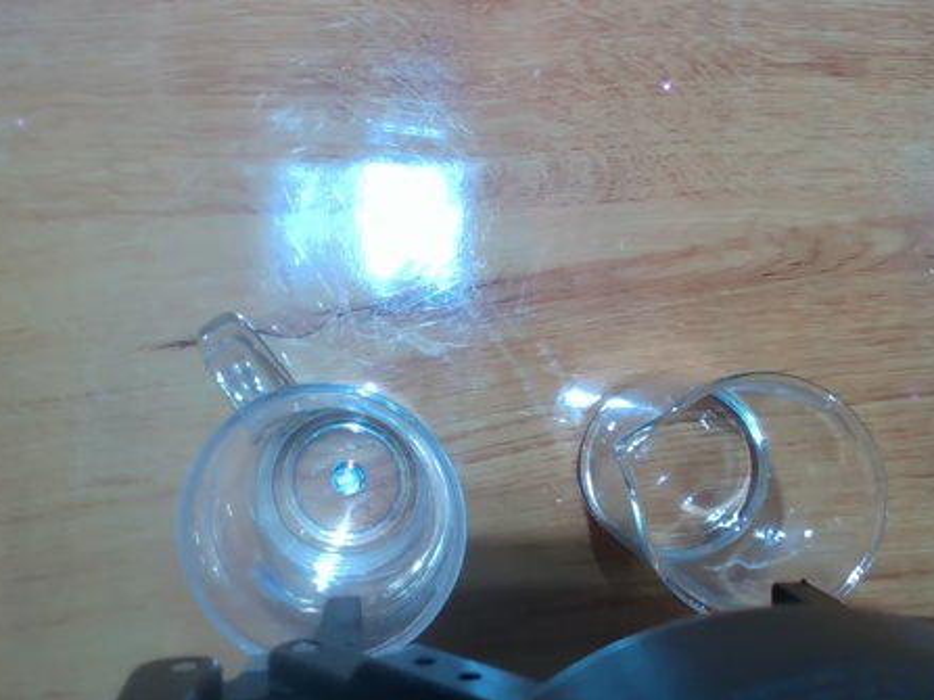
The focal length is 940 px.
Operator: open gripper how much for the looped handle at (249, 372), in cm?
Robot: 3 cm
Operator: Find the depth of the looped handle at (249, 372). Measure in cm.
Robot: 43 cm
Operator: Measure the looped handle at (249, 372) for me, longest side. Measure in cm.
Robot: 4 cm
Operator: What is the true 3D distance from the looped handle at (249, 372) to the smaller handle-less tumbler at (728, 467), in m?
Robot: 0.22 m
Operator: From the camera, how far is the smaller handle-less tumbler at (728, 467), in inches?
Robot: 17 in
